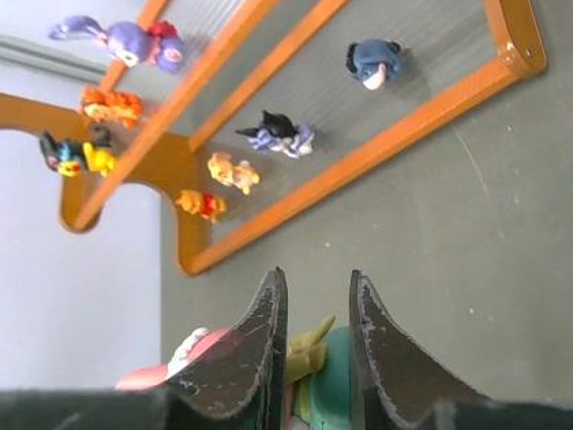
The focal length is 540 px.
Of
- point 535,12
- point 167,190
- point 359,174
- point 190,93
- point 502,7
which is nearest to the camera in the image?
point 502,7

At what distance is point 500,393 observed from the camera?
315 millimetres

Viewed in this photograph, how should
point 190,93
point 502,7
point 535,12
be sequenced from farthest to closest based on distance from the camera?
1. point 190,93
2. point 535,12
3. point 502,7

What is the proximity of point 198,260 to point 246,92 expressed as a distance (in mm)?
209

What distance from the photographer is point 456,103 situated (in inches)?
13.61

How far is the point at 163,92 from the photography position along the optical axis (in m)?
0.446

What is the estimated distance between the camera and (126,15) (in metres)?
0.833

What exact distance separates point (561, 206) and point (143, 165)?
20.22 inches

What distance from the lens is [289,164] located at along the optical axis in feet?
1.774

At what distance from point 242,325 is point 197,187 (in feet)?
2.027

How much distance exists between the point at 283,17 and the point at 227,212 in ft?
0.750

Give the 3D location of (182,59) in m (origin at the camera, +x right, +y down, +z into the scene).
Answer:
(-0.078, -0.117, 0.411)

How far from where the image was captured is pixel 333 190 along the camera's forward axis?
463 mm

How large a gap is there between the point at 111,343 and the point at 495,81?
65.5cm

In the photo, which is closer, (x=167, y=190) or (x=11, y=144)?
(x=167, y=190)

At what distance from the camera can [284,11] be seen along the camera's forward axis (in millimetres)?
590

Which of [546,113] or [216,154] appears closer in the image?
[546,113]

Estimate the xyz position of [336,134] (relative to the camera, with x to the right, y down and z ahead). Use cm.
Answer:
(4.5, -7.2, 48.0)

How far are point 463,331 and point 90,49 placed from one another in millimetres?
776

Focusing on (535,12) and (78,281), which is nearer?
(535,12)

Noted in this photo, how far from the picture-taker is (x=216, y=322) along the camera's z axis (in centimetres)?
65.1

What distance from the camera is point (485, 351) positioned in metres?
0.329

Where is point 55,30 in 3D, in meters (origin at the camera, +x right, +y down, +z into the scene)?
(-0.161, -0.129, 0.390)
